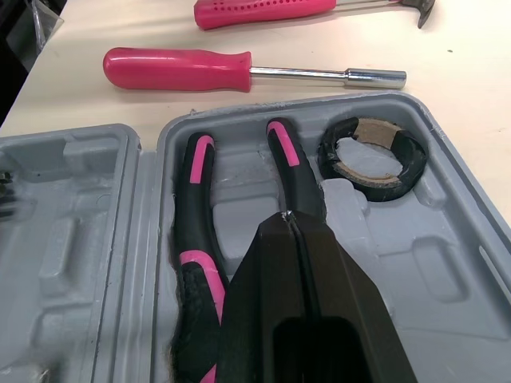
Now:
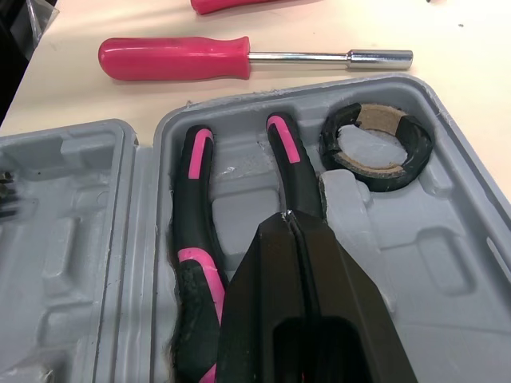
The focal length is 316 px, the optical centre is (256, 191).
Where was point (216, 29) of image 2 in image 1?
[218, 43]
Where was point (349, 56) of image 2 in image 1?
[346, 74]
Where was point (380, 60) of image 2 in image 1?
[376, 79]
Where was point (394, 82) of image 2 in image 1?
[390, 99]
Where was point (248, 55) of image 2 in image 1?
[250, 69]
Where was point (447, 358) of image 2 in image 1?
[443, 363]
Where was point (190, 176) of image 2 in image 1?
[191, 181]
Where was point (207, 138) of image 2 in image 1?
[209, 144]
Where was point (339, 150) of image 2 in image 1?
[338, 160]
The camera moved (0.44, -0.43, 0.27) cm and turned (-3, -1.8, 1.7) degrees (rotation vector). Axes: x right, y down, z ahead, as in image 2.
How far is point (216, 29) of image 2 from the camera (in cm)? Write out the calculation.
In image 1: (218, 43)
Lens distortion: small
Without the rotation = (218, 43) rotated by (3, 1.8, -1.7) degrees = (222, 24)
Parallax in x = 222 - 216 = 6 px, too small to triangulate
Depth ≈ 22.4 cm
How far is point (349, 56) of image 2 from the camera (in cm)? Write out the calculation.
In image 1: (346, 74)
Lens distortion: small
Without the rotation = (346, 74) rotated by (3, 1.8, -1.7) degrees = (355, 51)
Parallax in x = 355 - 349 = 6 px, too small to triangulate
Depth ≈ 18.0 cm
